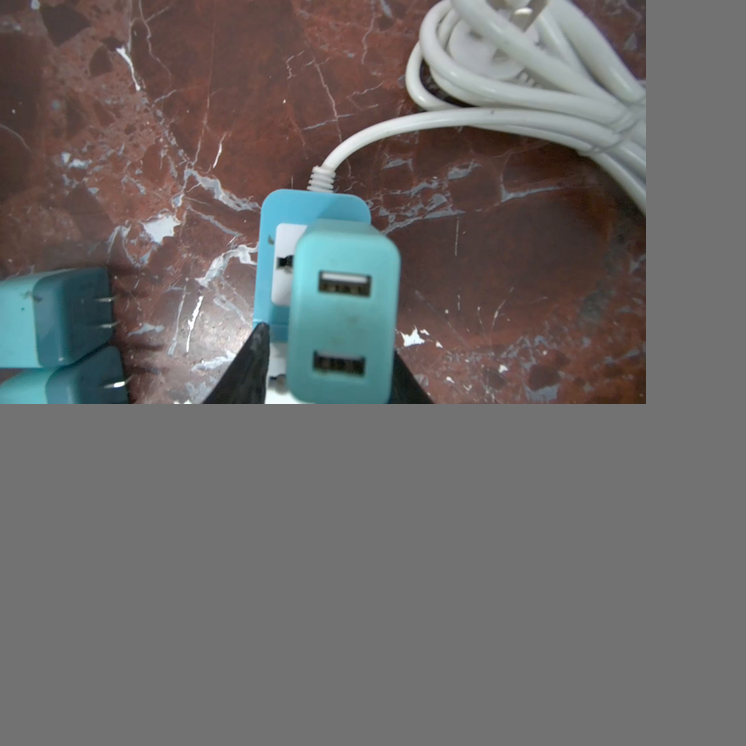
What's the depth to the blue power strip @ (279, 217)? 10.1 cm
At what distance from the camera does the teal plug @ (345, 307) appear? 5.4 cm
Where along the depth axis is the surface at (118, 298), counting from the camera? 13.6 cm
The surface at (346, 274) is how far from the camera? 5.5 cm
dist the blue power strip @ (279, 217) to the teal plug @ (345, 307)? 5.5 cm
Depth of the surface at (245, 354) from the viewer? 7.5 cm
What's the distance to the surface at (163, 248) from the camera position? 13.5 cm
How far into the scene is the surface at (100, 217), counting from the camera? 13.6 cm
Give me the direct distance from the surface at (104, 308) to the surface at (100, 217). 5.0 cm
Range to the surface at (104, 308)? 13.0 cm
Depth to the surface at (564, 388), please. 12.6 cm
